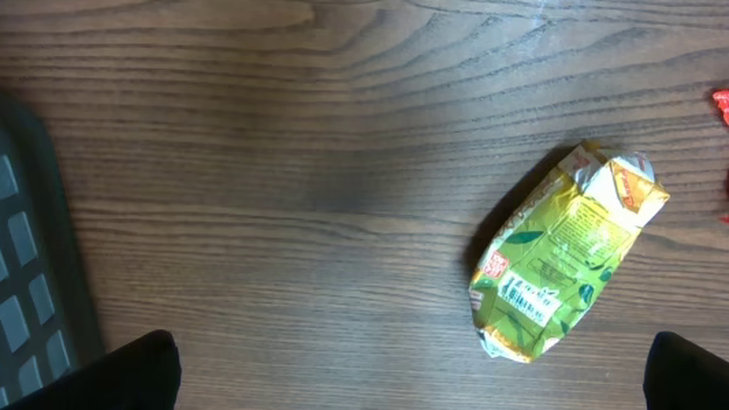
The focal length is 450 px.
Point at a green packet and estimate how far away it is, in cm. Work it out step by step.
Pixel: (560, 246)
Edge pixels: (486, 350), (627, 153)
Span in pixels = sqrt((627 - 486)^2 + (350 - 153)^2) = 242 px
Physical span: about 13.9 cm
Distance from the camera = focal length * physical span / span in pixels = 450 * 13.9 / 242 = 25.8 cm
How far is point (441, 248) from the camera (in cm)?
29.4
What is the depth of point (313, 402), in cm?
33.6
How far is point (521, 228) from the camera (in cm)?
25.6
